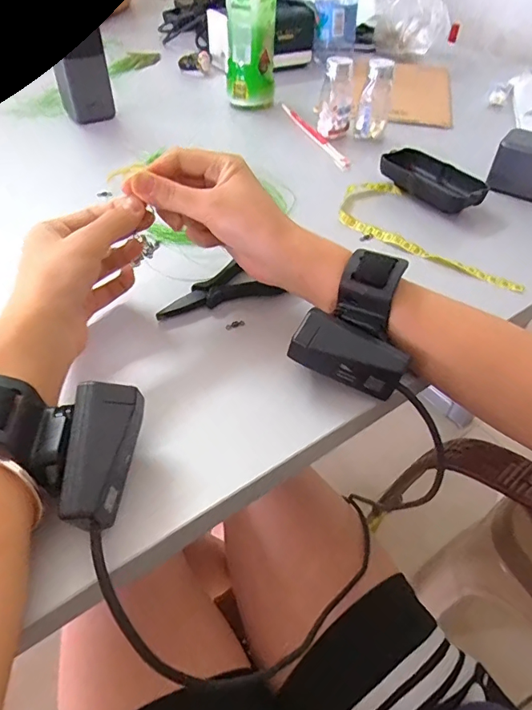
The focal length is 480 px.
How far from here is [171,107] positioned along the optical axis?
655 mm

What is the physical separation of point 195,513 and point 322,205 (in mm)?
448

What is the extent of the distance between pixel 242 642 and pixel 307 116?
671mm

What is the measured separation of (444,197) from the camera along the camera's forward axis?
1.521ft

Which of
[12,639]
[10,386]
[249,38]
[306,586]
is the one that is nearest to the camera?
[12,639]

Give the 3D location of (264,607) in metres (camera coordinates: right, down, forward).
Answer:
(-0.001, 0.243, 0.458)

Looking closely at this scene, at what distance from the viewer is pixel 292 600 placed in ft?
1.458

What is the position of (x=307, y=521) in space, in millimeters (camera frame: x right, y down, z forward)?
(42, 169, 484)

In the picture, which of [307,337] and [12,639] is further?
[307,337]

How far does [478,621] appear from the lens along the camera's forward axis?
845mm

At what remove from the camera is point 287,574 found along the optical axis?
18.06 inches

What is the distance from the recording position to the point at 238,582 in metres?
0.490

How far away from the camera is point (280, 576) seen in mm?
462

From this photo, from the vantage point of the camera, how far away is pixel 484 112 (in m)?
0.665

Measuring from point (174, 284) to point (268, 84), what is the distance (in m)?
0.394

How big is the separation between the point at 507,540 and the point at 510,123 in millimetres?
531

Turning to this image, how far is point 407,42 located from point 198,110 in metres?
0.361

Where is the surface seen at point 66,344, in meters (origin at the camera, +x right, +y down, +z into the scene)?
(-0.114, -0.006, 0.272)

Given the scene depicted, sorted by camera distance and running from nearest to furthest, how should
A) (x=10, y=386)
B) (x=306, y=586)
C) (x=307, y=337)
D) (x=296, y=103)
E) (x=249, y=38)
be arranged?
(x=10, y=386)
(x=307, y=337)
(x=306, y=586)
(x=249, y=38)
(x=296, y=103)

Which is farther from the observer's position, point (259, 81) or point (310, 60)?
point (310, 60)

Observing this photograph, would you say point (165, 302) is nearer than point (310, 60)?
Yes

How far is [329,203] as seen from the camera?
599mm

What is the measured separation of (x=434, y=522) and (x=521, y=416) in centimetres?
73.0
